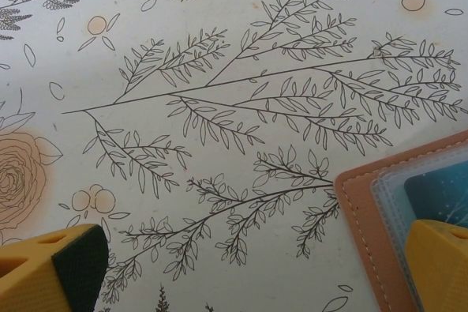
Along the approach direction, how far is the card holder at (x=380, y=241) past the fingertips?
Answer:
The card holder at (x=380, y=241): 0.005 metres.
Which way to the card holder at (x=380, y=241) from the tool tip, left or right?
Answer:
Right, I think.
